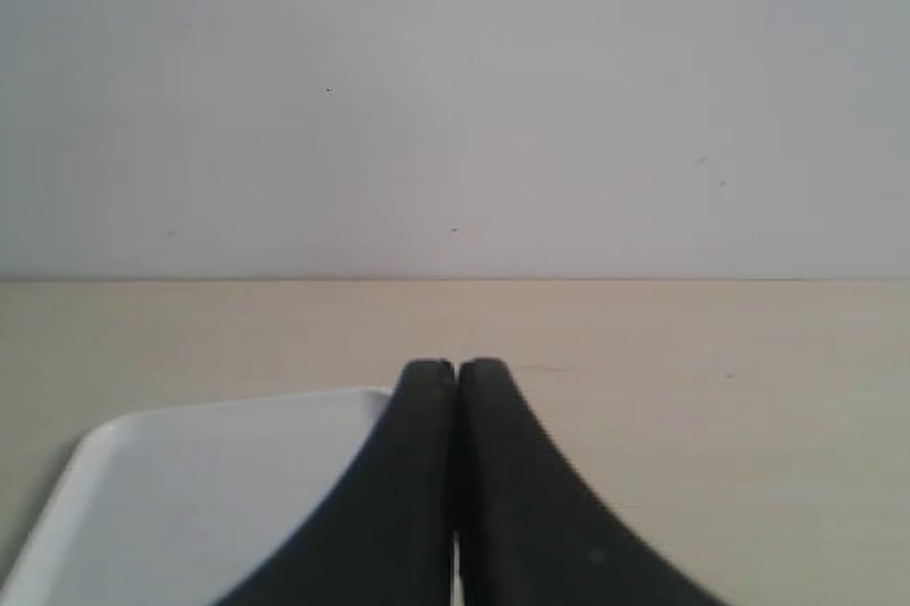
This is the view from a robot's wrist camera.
**Question:** Find: distance between gripper tips and the white tray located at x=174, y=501. Measure in centimetres. Leave out the unit.
**Answer:** 41.9

